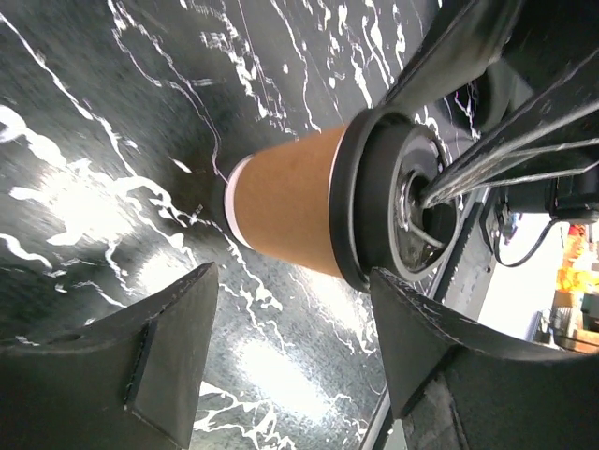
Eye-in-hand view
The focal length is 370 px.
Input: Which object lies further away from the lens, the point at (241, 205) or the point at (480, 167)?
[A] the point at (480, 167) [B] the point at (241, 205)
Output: [B] the point at (241, 205)
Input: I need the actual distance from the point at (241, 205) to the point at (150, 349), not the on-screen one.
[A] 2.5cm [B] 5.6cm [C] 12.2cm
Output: [C] 12.2cm
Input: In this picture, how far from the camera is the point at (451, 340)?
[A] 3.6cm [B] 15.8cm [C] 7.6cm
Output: [C] 7.6cm
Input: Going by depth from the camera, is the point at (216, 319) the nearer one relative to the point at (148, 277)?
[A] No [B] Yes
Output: [A] No
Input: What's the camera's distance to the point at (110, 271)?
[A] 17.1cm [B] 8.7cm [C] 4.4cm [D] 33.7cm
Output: [A] 17.1cm
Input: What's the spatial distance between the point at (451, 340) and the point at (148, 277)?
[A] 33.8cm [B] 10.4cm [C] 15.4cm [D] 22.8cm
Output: [C] 15.4cm
